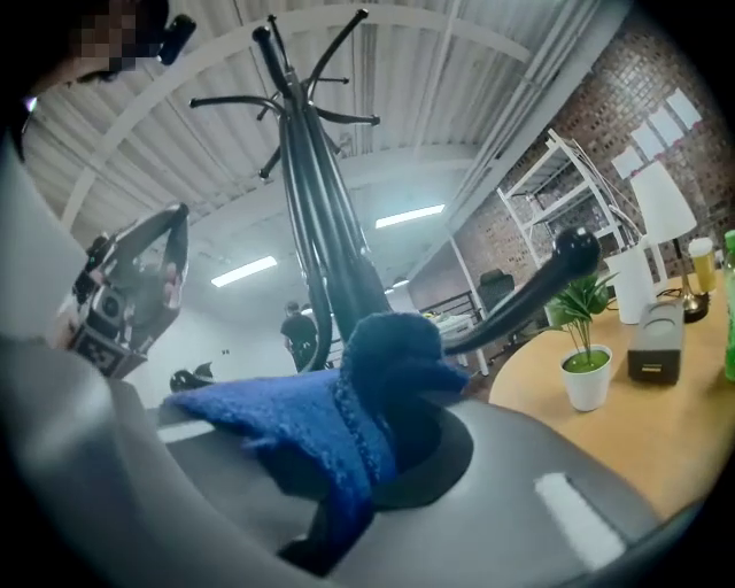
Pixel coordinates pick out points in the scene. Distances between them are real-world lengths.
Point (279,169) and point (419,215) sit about 7.1 feet from each other.
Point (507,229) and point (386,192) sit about 7.1 feet from each other.
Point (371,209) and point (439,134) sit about 5.6 feet from each other.
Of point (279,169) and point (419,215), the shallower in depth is point (279,169).
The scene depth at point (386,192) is 9.0 feet.
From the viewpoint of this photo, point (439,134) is 5.9 feet away.
